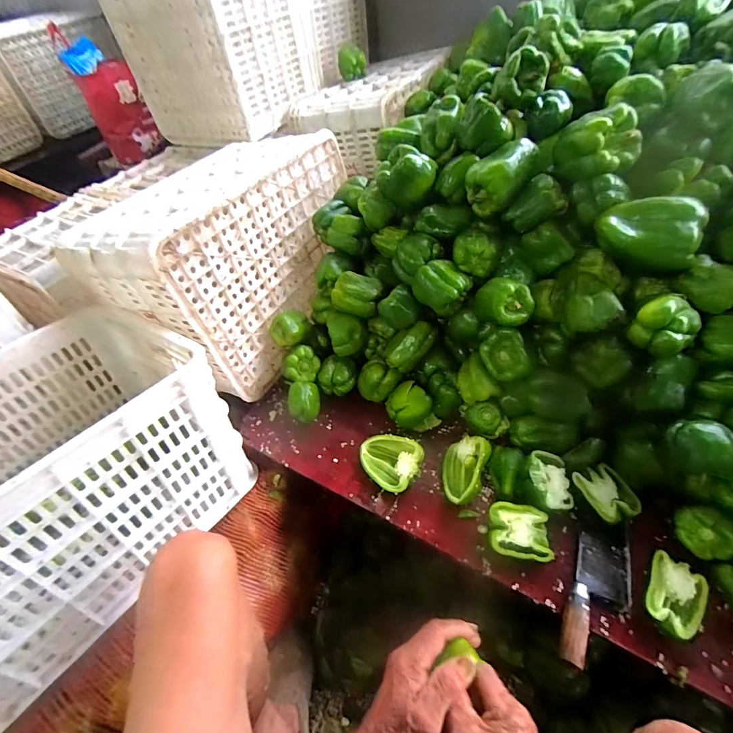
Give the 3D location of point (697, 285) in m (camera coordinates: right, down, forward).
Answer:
(0.443, -0.108, 0.516)

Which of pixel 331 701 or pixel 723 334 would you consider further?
pixel 331 701

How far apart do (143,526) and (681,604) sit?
27.35 inches

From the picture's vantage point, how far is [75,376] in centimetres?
74.0

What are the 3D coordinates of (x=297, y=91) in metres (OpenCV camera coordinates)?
(-0.183, -0.722, 1.021)

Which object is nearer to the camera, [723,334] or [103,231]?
[723,334]

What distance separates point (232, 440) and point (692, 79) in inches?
32.86

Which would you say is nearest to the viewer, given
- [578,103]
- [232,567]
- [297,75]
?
[232,567]

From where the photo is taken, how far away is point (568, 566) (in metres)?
0.522

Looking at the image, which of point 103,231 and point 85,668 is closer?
point 85,668

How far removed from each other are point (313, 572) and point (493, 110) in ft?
2.881

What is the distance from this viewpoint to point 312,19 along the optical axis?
98.7 cm

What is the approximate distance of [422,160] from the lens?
615 mm

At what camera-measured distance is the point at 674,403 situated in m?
0.525

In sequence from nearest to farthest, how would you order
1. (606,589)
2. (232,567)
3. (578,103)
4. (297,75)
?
1. (232,567)
2. (606,589)
3. (578,103)
4. (297,75)

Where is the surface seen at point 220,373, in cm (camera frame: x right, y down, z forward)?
(-26.2, 1.4, 69.3)

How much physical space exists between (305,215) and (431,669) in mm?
737

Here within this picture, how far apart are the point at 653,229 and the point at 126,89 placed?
77.06 inches

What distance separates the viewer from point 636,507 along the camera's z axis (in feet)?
1.777

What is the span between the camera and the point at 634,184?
21.99 inches

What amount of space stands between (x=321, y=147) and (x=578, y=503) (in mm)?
794

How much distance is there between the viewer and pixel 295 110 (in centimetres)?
99.7

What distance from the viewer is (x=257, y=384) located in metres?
0.732
